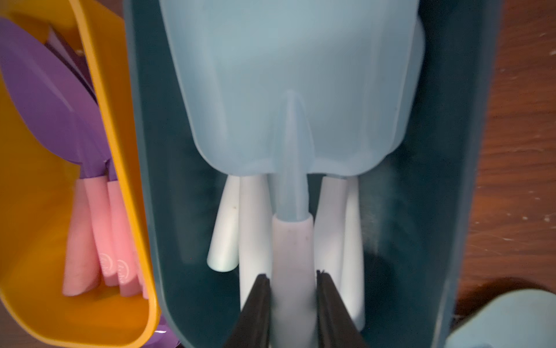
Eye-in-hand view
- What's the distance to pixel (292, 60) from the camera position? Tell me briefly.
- 83 mm, roughly.
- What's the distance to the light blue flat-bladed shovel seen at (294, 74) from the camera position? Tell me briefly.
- 84 mm, roughly.
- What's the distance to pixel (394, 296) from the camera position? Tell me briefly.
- 136 mm, roughly.
